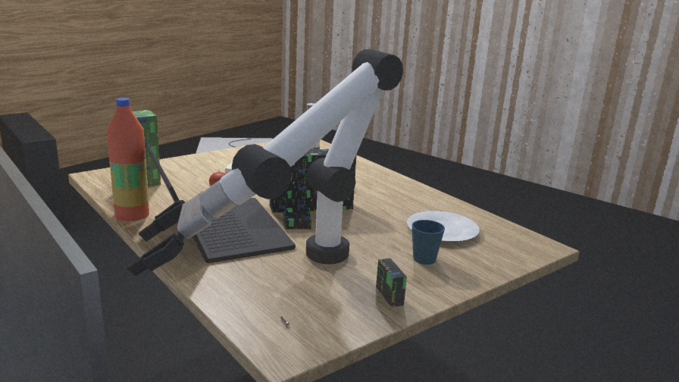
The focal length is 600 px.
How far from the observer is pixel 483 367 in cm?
242.3

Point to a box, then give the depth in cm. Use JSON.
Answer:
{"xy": [391, 282], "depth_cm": 122.7}

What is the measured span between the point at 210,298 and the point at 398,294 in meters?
0.386

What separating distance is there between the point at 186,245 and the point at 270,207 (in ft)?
1.007

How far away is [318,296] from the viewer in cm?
126.3

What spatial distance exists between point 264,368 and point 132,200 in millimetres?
705

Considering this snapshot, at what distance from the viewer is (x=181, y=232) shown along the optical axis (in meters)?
1.091

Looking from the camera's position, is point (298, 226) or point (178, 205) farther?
point (298, 226)

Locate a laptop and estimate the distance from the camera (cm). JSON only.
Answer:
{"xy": [236, 230], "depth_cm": 151.0}

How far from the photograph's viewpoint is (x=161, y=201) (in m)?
1.688

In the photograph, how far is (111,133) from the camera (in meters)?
1.482

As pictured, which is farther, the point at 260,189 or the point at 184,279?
the point at 184,279

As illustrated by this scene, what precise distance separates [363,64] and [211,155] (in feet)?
3.064

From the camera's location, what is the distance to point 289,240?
1475 mm

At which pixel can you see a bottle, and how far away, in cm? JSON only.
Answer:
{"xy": [127, 164], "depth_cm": 150.6}

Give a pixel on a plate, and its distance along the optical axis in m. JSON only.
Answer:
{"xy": [452, 223], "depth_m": 1.643}

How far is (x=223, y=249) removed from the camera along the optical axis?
1411 millimetres

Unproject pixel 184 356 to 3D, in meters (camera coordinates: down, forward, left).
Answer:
(0.659, 2.394, 0.617)

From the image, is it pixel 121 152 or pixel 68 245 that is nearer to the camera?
pixel 68 245

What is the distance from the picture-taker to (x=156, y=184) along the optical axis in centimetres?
180.1

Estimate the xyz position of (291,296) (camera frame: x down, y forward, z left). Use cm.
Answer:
(22.1, 125.8, 10.1)
